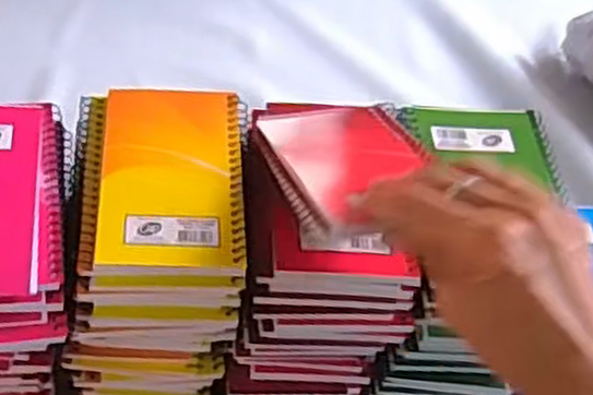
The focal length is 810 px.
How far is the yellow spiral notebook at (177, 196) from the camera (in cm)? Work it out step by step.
Endpoints: (168, 90), (168, 275)
Actual span ≈ 10.5 cm
Apparent span = 275 − 90 = 185 px
Distance from the camera = focal length × actual span ÷ apparent span = 810 × 10.5 ÷ 185 = 46.0 cm
